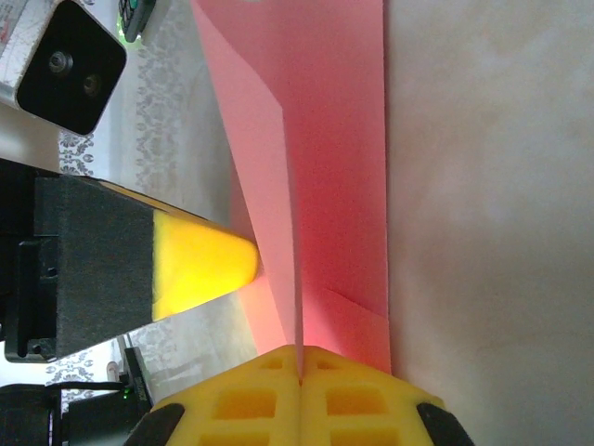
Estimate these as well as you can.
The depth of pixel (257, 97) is 135 millimeters.
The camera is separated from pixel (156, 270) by 113 millimeters.
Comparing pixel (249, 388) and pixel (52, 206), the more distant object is pixel (52, 206).
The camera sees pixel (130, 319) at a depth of 113 millimeters.
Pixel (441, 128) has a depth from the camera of 71 millimeters.
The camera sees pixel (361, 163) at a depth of 88 millimeters.
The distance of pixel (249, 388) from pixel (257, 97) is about 102 millimeters.
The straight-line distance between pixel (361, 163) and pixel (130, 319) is 84 millimeters.
